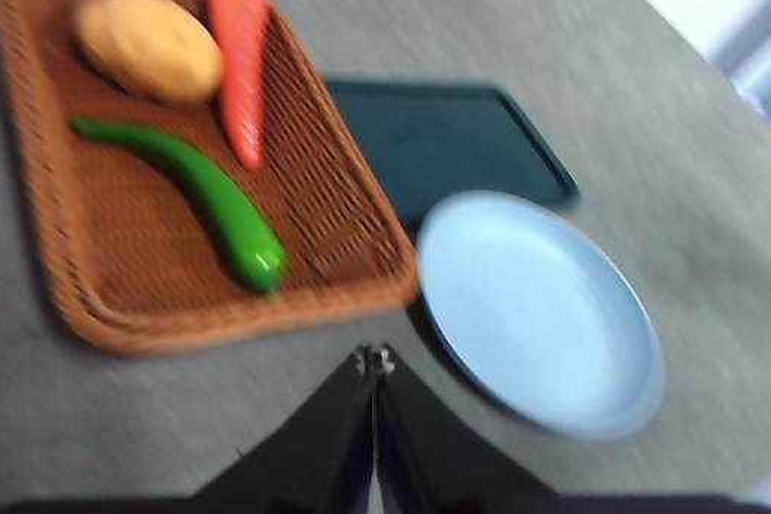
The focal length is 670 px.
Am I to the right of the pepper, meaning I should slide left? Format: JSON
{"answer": true}
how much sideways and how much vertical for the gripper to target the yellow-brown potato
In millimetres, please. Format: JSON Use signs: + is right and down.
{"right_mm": -141, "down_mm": -34}
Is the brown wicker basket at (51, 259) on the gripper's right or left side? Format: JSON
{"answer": "left"}
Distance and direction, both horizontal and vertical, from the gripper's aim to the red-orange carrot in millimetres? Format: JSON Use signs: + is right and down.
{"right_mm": -91, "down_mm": -33}
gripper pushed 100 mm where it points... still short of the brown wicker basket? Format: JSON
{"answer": true}
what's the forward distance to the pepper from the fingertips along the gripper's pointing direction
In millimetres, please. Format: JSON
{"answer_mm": 271}
